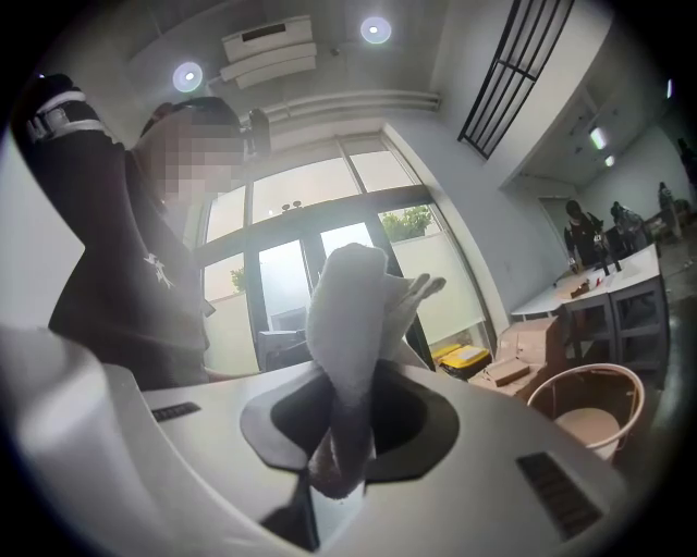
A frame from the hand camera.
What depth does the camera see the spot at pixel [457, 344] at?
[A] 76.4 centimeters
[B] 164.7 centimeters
B
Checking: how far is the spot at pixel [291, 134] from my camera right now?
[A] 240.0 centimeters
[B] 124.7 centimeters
A
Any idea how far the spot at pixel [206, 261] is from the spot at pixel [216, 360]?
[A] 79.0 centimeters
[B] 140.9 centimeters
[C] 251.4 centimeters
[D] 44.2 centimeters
B
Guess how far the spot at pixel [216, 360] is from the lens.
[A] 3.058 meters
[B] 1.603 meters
B
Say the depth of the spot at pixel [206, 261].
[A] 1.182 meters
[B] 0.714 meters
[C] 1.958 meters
C
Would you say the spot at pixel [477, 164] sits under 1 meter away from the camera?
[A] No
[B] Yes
A
